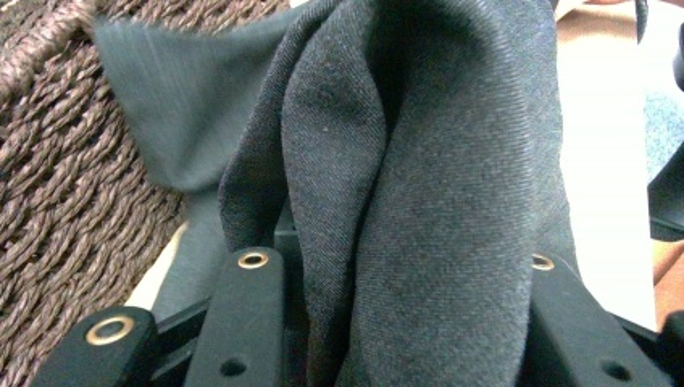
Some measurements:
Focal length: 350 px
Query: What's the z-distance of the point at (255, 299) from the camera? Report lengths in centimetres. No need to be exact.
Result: 7 cm
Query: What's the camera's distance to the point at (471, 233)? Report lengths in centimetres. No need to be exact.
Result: 6 cm
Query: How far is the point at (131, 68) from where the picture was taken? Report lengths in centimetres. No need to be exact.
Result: 15 cm
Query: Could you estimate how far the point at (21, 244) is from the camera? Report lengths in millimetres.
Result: 131 mm
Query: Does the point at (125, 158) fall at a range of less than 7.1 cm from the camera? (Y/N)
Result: N
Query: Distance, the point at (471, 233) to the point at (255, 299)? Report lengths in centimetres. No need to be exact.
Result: 4 cm
